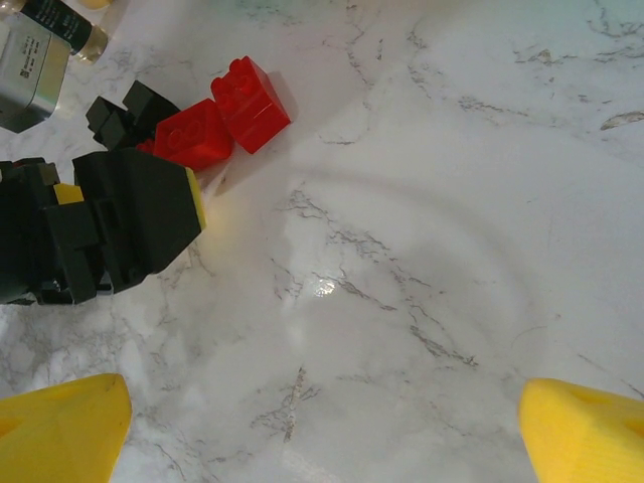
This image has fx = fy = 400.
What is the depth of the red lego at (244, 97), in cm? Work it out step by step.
True span ≈ 5.0 cm
Endpoints: (229, 68), (268, 141)
Span in the image = √((268 - 229)² + (141 - 68)²) = 83 px
Distance = focal length × true span / span in the image = 400 × 5.0 / 83 = 24.1 cm
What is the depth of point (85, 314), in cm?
29.1
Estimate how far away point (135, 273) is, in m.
0.186
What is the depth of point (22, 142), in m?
0.431
